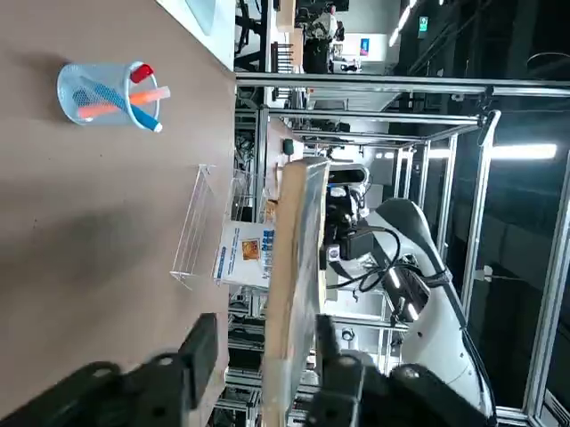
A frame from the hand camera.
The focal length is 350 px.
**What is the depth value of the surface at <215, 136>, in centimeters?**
107.0 cm

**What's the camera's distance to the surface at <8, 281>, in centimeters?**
39.8 cm

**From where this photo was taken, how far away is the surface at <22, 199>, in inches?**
16.1 in

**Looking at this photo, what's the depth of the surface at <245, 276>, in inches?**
34.7 in

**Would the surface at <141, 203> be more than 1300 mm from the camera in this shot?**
no

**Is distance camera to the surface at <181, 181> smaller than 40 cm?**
no

